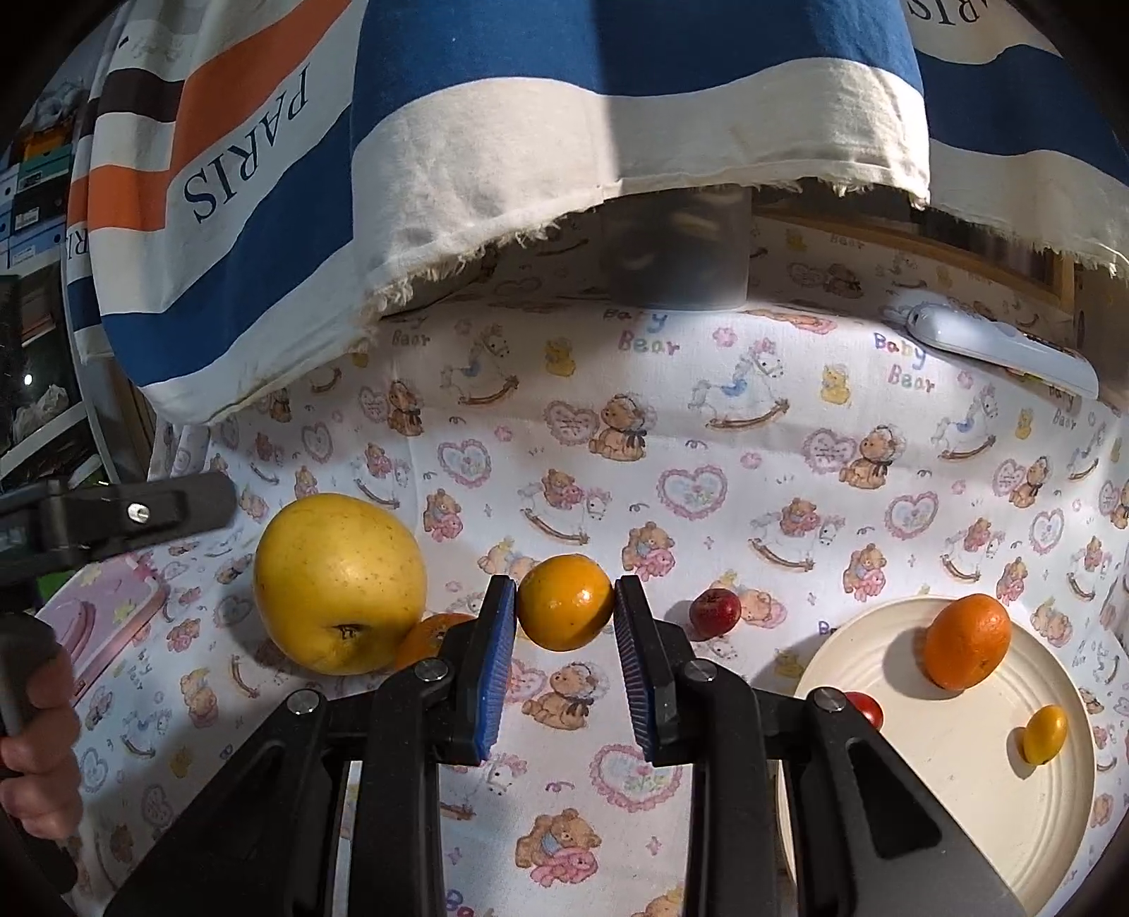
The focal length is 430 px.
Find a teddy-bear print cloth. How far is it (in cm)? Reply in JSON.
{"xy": [785, 453], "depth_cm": 19.2}
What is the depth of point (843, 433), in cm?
17.6
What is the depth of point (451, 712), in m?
0.070
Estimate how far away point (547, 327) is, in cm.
20.1
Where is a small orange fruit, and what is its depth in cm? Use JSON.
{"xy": [566, 599], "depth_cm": 11.1}
